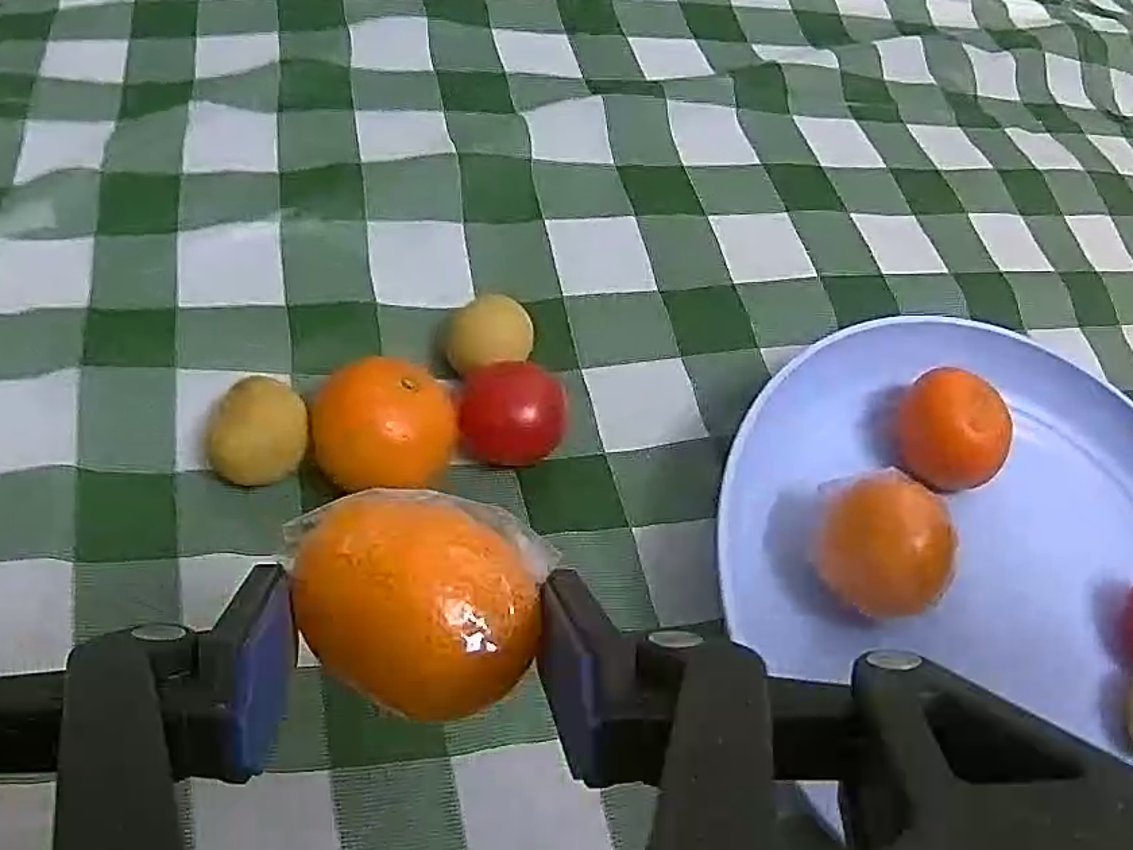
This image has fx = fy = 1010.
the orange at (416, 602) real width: 0.038 meters.
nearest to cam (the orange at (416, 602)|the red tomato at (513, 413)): The orange.
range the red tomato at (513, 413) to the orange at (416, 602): 0.135 meters.
